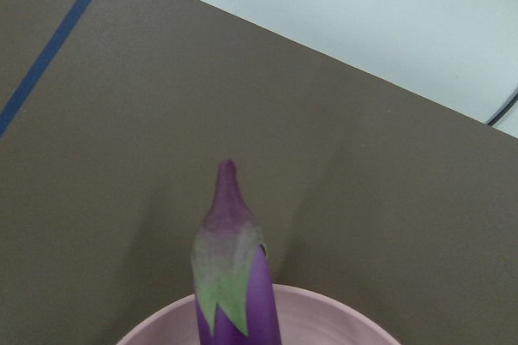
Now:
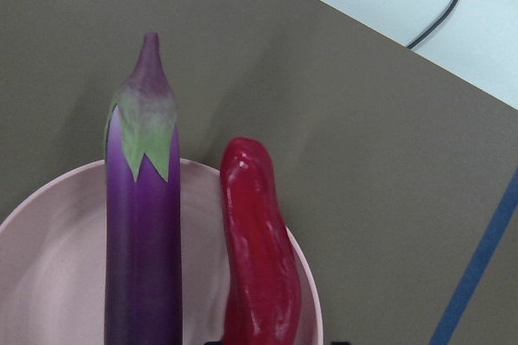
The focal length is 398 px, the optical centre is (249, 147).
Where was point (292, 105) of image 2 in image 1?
[396, 208]
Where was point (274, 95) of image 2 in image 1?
[375, 198]
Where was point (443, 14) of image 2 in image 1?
out of view
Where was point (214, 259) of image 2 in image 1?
out of view
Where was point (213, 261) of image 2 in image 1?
out of view
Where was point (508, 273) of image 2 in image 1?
out of view
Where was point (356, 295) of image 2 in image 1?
out of view
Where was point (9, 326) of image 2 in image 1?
out of view
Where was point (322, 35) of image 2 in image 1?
[419, 129]
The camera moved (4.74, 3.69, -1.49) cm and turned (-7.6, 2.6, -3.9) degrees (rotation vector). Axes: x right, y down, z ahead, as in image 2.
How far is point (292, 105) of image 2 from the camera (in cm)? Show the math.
In image 1: (396, 208)
Lens distortion: small
With the camera's turn undone = (396, 208) rotated by (7.6, -2.6, 3.9) degrees = (371, 163)
Disparity in x = 371 - 292 = 79 px
Pixels from centre = 371 - 249 = 122 px
Depth = (focal length * move right - pixels from centre * move ahead) / disparity = (398 * 4.74 - 122 * (-1.49)) / 79 = (1886.52 - (-181.78)) / 79 = 2068.3 / 79 = 26.2 cm
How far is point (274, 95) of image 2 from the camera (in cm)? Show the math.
In image 1: (375, 198)
Lens distortion: small
With the camera's turn undone = (375, 198) rotated by (7.6, -2.6, 3.9) degrees = (352, 152)
Disparity in x = 352 - 274 = 78 px
Pixels from centre = 352 - 249 = 103 px
Depth = (focal length * move right - pixels from centre * move ahead) / disparity = (398 * 4.74 - 103 * (-1.49)) / 78 = (1886.52 - (-153.47)) / 78 = 2039.99 / 78 = 26.2 cm
